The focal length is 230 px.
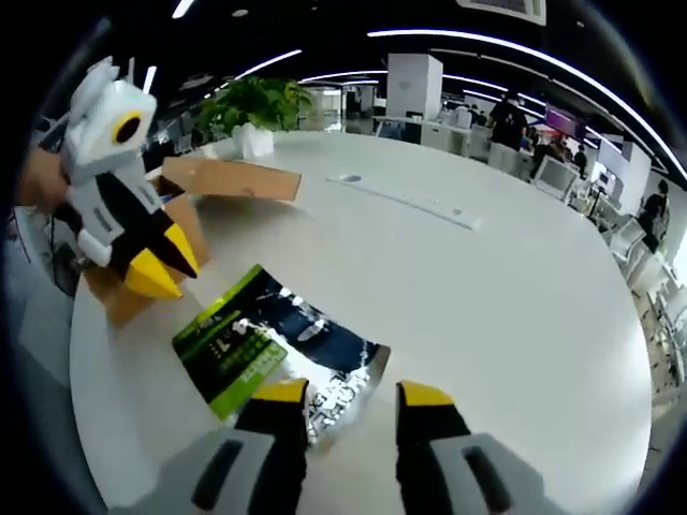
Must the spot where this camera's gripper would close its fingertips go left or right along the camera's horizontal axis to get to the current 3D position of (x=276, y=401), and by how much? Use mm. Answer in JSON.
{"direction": "left", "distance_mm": 45}

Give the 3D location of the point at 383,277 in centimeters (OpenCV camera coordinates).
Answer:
(3.1, 0.1, 21.7)

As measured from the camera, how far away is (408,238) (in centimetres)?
26.8

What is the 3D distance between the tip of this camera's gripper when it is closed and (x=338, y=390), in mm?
30

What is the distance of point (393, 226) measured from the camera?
0.939 ft

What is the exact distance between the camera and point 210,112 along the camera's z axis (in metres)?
0.470

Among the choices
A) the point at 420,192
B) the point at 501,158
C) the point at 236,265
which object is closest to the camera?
the point at 236,265

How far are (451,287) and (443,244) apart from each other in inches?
2.97

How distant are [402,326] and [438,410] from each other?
10.1 centimetres

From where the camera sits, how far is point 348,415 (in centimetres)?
12.3

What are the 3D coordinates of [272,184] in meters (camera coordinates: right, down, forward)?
(-0.102, -0.118, 0.258)

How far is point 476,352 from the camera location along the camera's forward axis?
0.154 metres

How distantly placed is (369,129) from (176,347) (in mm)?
5677

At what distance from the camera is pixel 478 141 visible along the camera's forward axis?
7.024ft

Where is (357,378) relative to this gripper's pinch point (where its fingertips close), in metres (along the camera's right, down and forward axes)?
(-0.007, 0.014, 0.015)

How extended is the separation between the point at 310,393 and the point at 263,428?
2.82 inches

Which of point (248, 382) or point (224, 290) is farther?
point (224, 290)

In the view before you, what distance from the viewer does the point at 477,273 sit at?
22.4cm

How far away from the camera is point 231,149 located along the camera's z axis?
33.17 inches

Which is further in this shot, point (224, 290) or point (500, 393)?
point (224, 290)

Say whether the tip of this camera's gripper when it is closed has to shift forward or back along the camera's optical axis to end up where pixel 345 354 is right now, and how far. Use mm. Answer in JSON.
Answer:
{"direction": "forward", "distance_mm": 28}

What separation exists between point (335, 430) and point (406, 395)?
0.198 feet

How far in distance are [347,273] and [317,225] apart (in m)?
0.098

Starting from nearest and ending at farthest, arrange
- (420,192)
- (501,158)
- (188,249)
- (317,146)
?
(188,249)
(420,192)
(317,146)
(501,158)

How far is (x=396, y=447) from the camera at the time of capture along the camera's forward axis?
0.106 metres

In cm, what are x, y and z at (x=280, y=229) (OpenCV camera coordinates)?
(-9.3, -6.2, 28.1)

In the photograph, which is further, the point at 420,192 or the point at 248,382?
the point at 420,192
